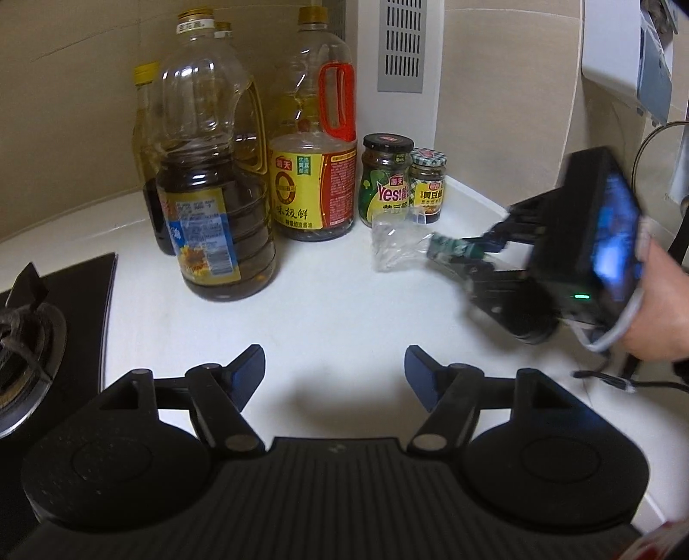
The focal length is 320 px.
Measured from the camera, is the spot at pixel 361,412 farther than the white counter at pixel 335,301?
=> No.
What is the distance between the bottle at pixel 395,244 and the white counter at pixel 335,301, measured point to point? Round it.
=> It's about 9 centimeters.
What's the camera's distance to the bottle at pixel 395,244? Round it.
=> It's about 35 centimeters away.
